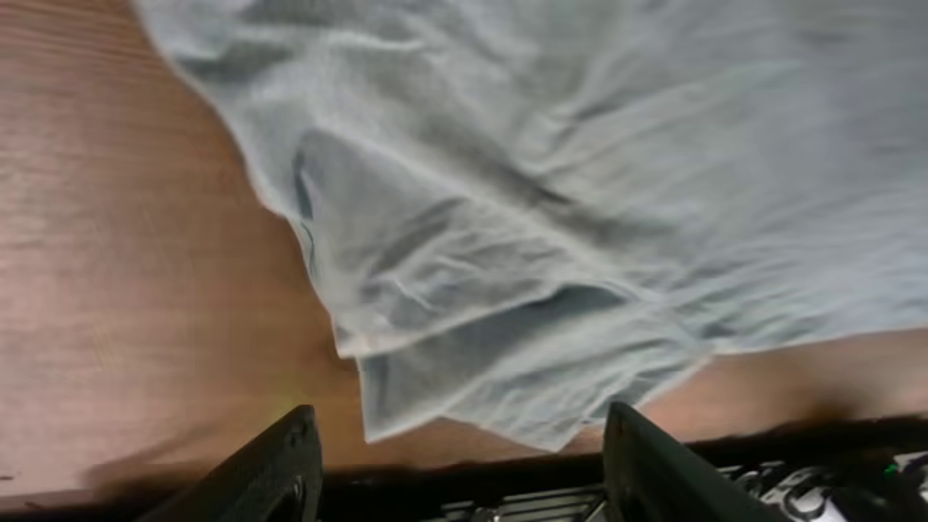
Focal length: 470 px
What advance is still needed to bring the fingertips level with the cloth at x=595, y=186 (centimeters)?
10.4 centimeters
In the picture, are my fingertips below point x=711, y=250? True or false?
True
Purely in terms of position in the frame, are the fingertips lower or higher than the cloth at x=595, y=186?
Lower
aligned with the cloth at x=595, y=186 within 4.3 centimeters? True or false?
False
